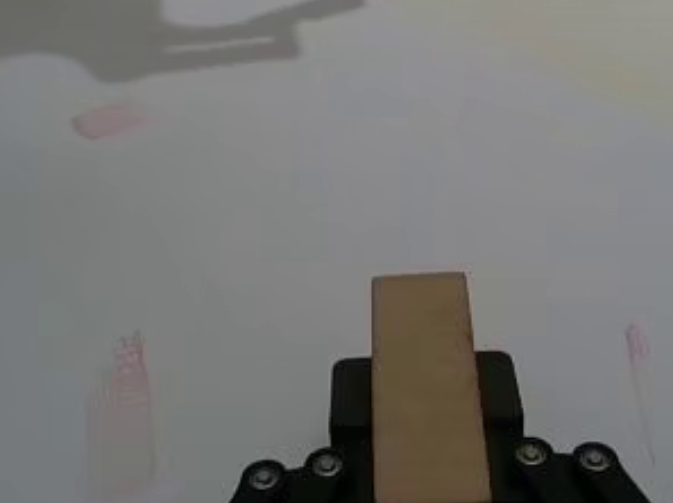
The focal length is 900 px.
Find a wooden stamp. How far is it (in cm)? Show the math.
Position in the image: (424, 350)
Edge pixels: (371, 422), (484, 416)
Span in pixels = sqrt((484 - 371)**2 + (422 - 416)**2) = 113 px
True span ~ 1.8 cm
Depth = focal length * true span / span in pixels = 900 * 1.8 / 113 = 14.3 cm
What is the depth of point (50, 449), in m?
0.174
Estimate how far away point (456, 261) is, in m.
0.209
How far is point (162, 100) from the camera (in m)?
0.250
